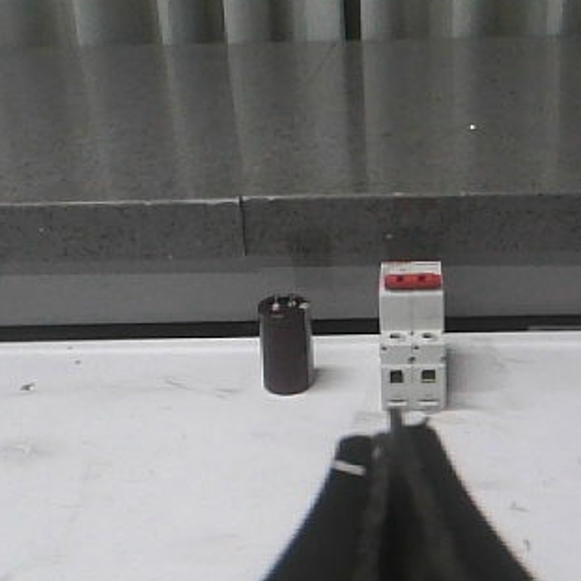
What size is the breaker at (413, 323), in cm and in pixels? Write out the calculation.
Actual size ≈ 8.2 cm
Edges: (413, 262), (413, 410)
Apparent size = 410 − 262 = 148 px
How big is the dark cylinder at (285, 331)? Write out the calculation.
Actual size ≈ 5.8 cm
Edges: (283, 296), (289, 395)
Apparent size = √((289 − 283)² + (395 − 296)²) = 99 px
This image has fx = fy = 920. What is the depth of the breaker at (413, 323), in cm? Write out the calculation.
Depth = focal length × actual size / apparent size = 920 × 8.2 / 148 = 51.0 cm
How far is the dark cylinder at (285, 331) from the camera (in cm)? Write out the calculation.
Depth = focal length × actual size / apparent size = 920 × 5.8 / 99 = 53.9 cm
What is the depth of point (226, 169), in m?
0.633
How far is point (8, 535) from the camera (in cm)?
42.6
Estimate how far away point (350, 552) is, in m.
0.084
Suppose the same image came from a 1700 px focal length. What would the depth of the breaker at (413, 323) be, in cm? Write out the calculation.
Depth = focal length × actual size / apparent size = 1700 × 8.2 / 148 = 94.2 cm
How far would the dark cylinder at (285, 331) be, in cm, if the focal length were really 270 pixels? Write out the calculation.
Depth = focal length × actual size / apparent size = 270 × 5.8 / 99 = 15.8 cm
